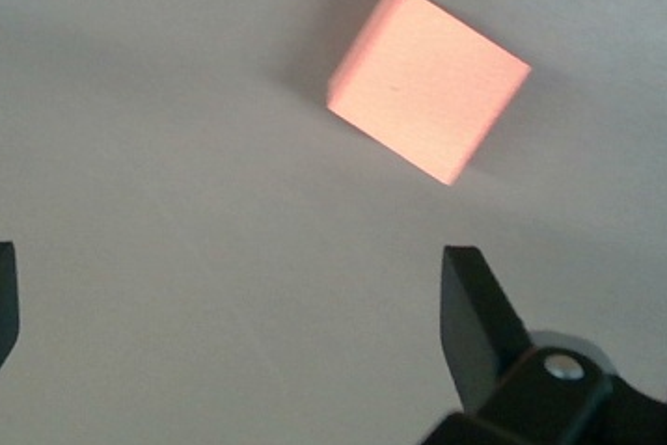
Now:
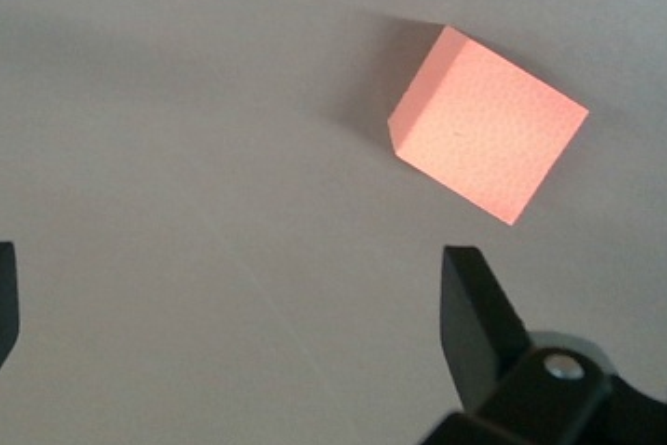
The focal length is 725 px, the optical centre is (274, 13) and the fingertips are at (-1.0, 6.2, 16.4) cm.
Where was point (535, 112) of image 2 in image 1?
[475, 68]
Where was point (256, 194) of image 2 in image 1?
[196, 157]
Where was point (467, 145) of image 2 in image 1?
[404, 100]
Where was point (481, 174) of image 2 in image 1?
[417, 130]
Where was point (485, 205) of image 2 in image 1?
[420, 163]
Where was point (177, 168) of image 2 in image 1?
[118, 131]
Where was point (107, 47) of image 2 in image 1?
[44, 1]
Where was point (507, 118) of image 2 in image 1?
[447, 73]
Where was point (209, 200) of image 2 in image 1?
[149, 164]
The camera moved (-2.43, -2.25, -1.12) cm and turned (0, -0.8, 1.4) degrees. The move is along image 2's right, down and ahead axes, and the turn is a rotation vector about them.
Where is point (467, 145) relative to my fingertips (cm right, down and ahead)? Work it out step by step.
Match in image 1: (404, 100)
Lens distortion: small
Without the rotation = (404, 100) rotated by (0, 0.8, -1.4) degrees = (417, 97)
Disparity in x = 417 - 467 = -50 px
Pixels from centre = 417 - 274 = 143 px
Depth = (focal length * move right - pixels from centre * move ahead) / disparity = (725 * (-2.43) - 143 * (-1.12)) / (-50) = (-1761.75 - (-160.16)) / (-50) = -1601.59 / (-50) = 32.0 cm
Right of the camera = (x - centre x) * depth / focal length = (467 - 274) * 32.0 / 725 = 8.5 cm
Down from the camera = (y - centre y) * depth / focal length = (145 - 13) * 32.0 / 725 = 5.8 cm
Offset = (right, down, depth) - fingertips = (8.5, 5.8, 32.0) - (-1.0, 6.2, 16.4) = (9.5, -0.4, 15.6) cm
If I closed now, would that point be between the fingertips? no
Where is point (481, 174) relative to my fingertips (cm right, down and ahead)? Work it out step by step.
Match in image 1: (417, 130)
Lens distortion: small
Without the rotation = (417, 130) rotated by (0, 0.8, -1.4) degrees = (430, 127)
Disparity in x = 430 - 481 = -51 px
Pixels from centre = 430 - 274 = 156 px
Depth = (focal length * move right - pixels from centre * move ahead) / disparity = (725 * (-2.43) - 156 * (-1.12)) / (-51) = (-1761.75 - (-174.72)) / (-51) = -1587.03 / (-51) = 31.1 cm
Right of the camera = (x - centre x) * depth / focal length = (481 - 274) * 31.1 / 725 = 8.9 cm
Down from the camera = (y - centre y) * depth / focal length = (174 - 13) * 31.1 / 725 = 6.9 cm
Offset = (right, down, depth) - fingertips = (8.9, 6.9, 31.1) - (-1.0, 6.2, 16.4) = (9.9, 0.7, 14.7) cm
If I closed now, would that point be between the fingertips? no
